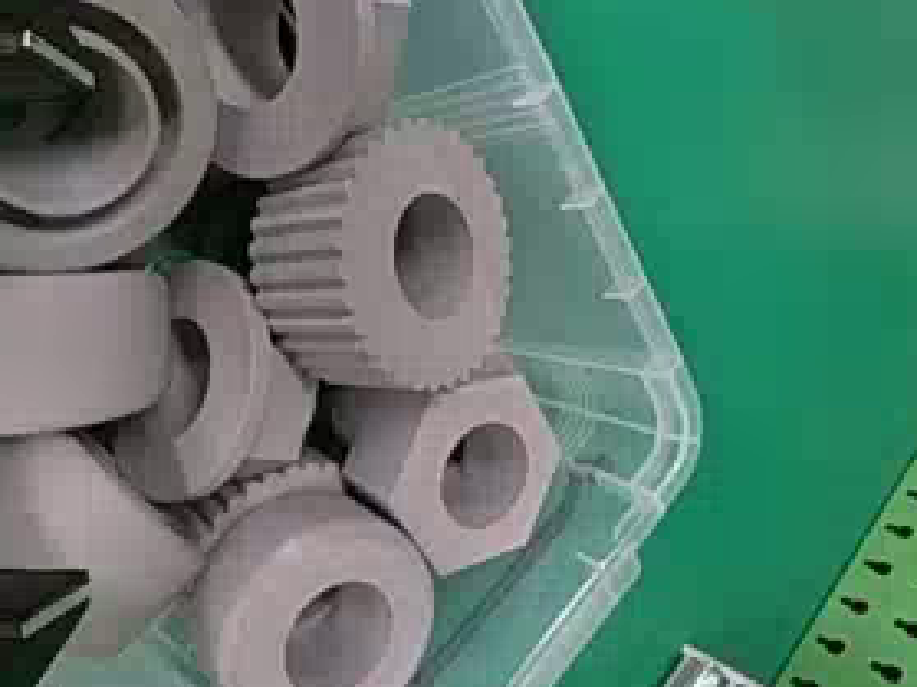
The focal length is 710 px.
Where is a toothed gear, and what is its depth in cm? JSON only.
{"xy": [379, 231], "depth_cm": 25.5}
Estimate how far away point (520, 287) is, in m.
0.367
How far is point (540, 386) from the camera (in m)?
0.419
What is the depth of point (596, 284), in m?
0.319
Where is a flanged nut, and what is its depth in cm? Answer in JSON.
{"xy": [481, 468], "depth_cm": 36.4}
